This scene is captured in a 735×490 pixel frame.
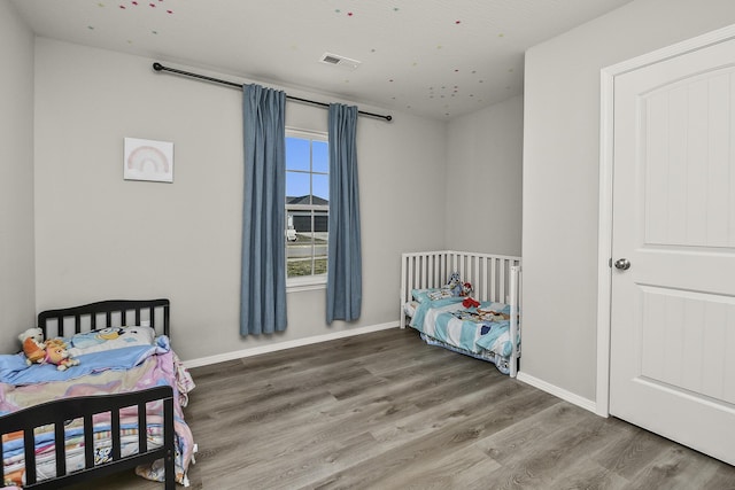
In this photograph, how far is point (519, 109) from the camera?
3.49m

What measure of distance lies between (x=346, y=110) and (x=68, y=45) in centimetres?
212

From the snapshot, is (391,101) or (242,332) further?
(391,101)

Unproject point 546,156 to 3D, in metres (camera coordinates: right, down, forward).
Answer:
(1.24, -0.61, 2.47)

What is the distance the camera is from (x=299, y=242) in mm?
3465

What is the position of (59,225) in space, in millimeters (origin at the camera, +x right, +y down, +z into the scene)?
(-2126, -135, 2453)

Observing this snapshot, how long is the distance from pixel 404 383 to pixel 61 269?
8.34ft

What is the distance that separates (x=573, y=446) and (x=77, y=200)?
11.4ft

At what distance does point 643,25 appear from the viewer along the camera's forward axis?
1.96m

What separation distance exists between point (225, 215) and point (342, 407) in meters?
1.82

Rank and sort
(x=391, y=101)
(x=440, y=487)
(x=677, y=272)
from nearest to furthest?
1. (x=440, y=487)
2. (x=677, y=272)
3. (x=391, y=101)

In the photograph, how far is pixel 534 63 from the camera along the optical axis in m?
2.52

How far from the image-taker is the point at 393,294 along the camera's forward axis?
400cm

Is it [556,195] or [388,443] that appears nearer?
[388,443]

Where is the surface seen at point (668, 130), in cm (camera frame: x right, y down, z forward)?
(159, -61, 188)

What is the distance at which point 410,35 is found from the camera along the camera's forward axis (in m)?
2.40

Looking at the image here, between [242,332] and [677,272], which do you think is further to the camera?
[242,332]

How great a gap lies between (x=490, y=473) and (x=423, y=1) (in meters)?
2.51

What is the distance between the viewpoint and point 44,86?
2.38 m

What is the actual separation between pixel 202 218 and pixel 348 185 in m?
1.36

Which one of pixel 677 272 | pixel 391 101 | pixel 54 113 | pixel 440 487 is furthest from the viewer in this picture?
pixel 391 101

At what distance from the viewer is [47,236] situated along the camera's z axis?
2.42 metres

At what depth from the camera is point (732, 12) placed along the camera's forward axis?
65.7 inches
